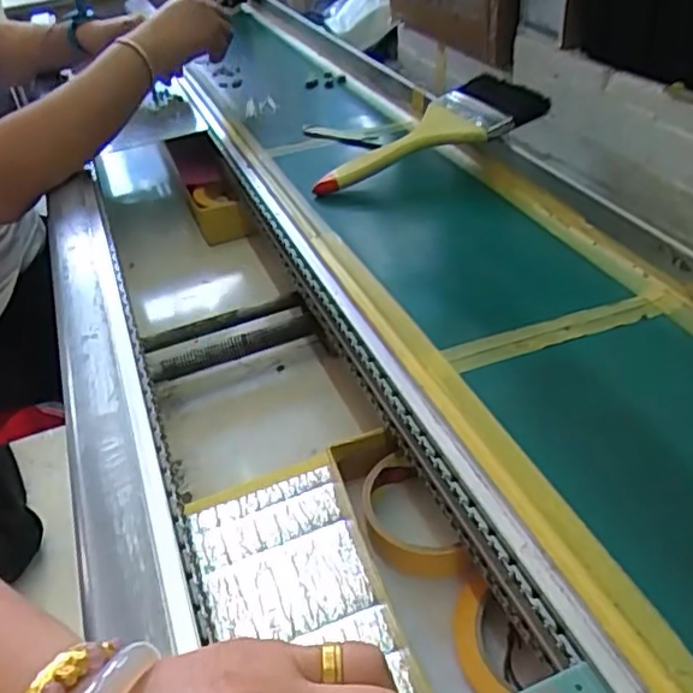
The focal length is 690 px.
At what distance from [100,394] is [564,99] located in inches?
19.36

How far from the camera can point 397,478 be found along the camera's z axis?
47.0 cm

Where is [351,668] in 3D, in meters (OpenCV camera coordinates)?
(0.002, 0.108, 0.234)

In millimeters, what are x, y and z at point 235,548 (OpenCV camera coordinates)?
(-75, 135, 466)

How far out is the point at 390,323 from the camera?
0.458m

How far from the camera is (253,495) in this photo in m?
0.493

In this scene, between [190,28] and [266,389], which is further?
[190,28]

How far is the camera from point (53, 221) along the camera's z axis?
66.0cm

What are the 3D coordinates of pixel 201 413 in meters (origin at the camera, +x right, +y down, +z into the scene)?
(-0.125, 0.057, 0.597)

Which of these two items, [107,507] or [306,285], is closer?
[107,507]

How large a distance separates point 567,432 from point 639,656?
0.125 m

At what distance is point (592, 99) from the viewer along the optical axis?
62.3 cm

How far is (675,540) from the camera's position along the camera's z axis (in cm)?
31.6

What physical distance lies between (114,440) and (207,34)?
606 millimetres

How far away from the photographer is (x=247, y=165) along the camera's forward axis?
74.2 centimetres

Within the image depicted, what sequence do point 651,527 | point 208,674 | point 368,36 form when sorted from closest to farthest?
1. point 208,674
2. point 651,527
3. point 368,36

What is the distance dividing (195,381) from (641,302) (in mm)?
376

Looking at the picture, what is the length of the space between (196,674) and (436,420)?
200mm

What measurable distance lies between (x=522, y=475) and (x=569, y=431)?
4.7cm

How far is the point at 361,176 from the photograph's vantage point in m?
0.629

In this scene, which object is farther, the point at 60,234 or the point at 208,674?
the point at 60,234

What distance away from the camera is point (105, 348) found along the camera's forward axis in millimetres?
484

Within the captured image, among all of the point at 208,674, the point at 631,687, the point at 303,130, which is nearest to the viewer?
the point at 208,674
